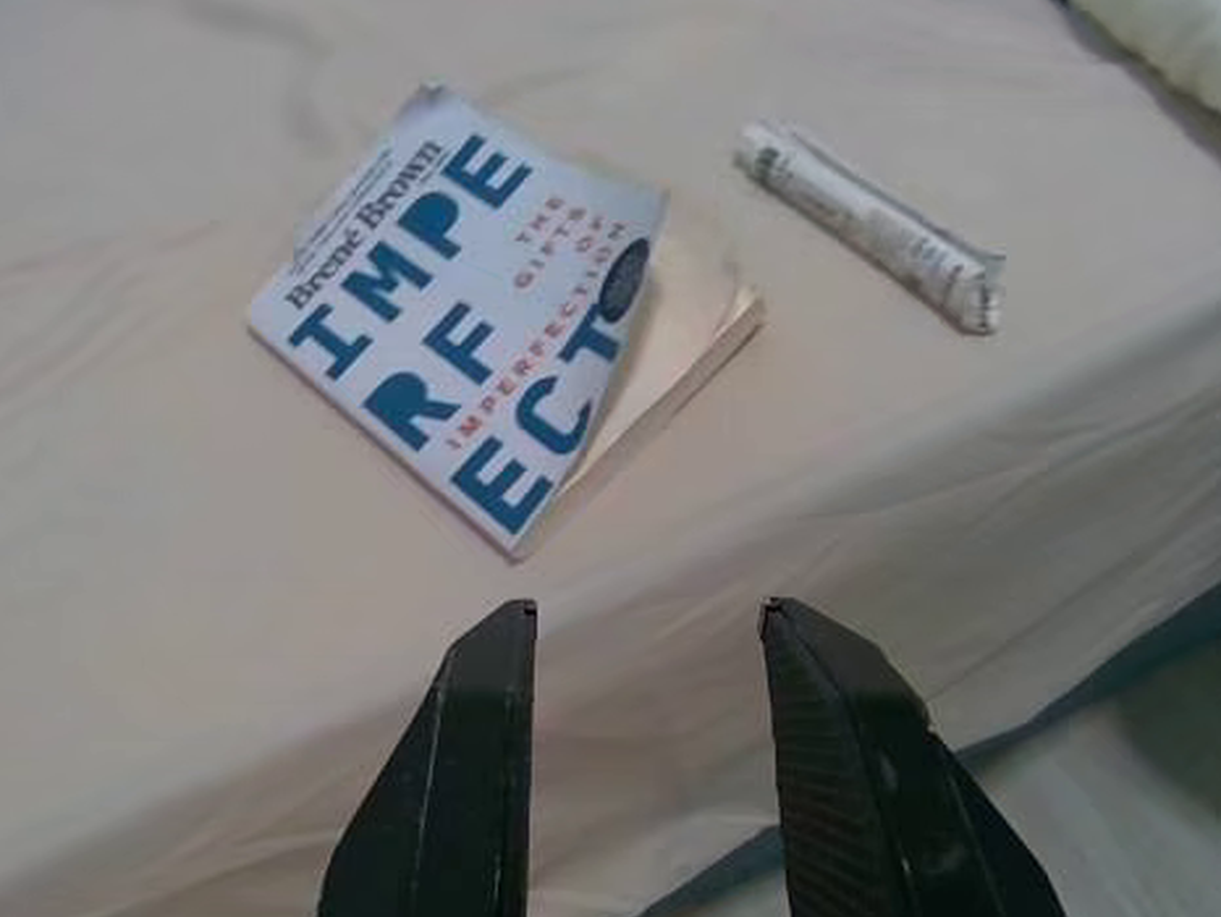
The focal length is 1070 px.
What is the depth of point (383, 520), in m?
0.41
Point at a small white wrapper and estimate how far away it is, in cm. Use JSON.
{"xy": [944, 271], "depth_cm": 42.1}
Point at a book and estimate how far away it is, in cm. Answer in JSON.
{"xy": [478, 297], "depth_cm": 44.0}
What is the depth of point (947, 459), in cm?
40.1
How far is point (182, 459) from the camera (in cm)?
45.6
